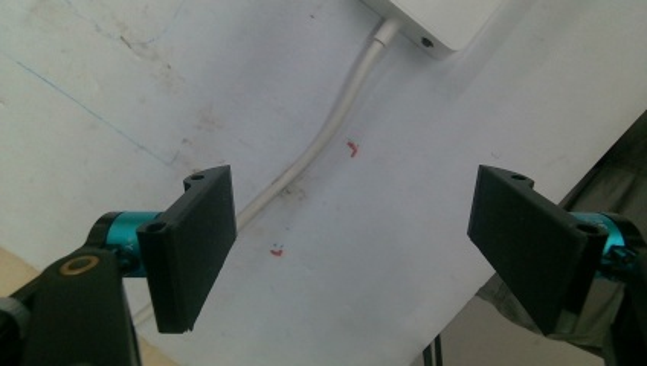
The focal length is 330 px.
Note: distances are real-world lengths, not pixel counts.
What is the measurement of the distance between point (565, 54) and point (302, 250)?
0.752ft

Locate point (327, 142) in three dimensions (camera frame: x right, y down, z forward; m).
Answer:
(0.004, -0.028, 0.235)

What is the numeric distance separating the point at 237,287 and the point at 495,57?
25.1cm

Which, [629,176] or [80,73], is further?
[629,176]

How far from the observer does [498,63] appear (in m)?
0.224

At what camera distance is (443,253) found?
24.8 centimetres

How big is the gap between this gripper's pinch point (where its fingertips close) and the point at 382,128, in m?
0.133

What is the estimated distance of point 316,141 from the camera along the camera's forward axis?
0.769 ft

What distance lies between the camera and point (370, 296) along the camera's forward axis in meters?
0.255

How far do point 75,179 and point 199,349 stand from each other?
164 millimetres

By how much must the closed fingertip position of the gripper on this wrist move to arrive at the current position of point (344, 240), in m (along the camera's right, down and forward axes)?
(0.006, 0.037, 0.136)

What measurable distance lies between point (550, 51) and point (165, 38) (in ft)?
0.863

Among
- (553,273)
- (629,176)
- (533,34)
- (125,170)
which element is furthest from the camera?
(629,176)

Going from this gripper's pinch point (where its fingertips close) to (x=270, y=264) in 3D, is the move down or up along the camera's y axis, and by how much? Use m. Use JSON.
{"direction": "down", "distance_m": 0.057}

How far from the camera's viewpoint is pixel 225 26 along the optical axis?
224mm

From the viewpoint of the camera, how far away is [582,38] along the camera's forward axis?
22.1 centimetres

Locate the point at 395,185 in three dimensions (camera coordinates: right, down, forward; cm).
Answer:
(5.4, 0.2, 24.0)

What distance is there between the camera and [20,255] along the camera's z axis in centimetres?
25.5

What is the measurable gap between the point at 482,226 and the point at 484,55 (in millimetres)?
166

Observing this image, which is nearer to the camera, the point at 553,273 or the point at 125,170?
the point at 553,273

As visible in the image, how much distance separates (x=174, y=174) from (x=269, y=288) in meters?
0.112

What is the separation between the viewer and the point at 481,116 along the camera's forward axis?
231 millimetres

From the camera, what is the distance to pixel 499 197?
94mm

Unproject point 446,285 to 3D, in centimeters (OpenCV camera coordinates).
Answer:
(9.5, 8.0, 25.2)

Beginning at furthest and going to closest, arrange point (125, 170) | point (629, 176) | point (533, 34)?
1. point (629, 176)
2. point (125, 170)
3. point (533, 34)

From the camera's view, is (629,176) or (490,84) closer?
(490,84)

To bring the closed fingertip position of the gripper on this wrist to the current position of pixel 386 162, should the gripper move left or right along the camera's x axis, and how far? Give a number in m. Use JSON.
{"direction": "right", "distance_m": 0.036}
